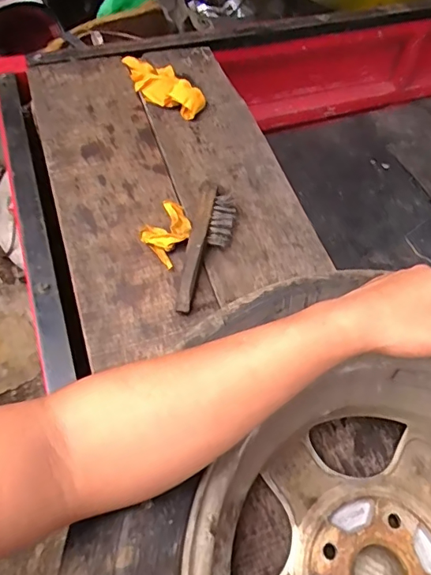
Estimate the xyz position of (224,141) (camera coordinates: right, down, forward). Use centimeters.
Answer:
(1.5, -23.5, 76.4)

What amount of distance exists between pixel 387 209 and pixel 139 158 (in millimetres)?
666

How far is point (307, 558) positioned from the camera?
17.57 inches

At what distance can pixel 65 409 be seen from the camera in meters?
0.318

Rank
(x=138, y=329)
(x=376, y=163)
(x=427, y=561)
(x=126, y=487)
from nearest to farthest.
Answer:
(x=126, y=487) → (x=427, y=561) → (x=138, y=329) → (x=376, y=163)

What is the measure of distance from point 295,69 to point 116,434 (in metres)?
1.091

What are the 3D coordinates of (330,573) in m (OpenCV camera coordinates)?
(0.105, 0.260, 0.447)

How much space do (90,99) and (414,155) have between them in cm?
84.7

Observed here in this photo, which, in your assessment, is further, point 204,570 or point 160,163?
point 160,163

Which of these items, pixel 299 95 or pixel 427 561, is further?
pixel 299 95

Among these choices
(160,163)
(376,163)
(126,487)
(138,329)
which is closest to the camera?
(126,487)

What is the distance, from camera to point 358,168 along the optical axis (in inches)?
47.39

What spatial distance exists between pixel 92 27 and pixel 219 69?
1.963 ft

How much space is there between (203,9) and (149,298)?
1.070 meters

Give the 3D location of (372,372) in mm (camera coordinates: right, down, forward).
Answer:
(145, 78, 443)

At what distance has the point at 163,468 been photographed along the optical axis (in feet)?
1.046

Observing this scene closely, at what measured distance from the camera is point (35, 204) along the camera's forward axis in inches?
28.82

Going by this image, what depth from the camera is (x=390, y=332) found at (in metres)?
0.346

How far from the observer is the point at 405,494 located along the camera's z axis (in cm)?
48.0

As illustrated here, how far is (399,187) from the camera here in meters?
1.194

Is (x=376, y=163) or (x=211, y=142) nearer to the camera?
(x=211, y=142)

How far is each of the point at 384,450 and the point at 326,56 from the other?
0.981 m

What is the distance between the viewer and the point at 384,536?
45.9 centimetres
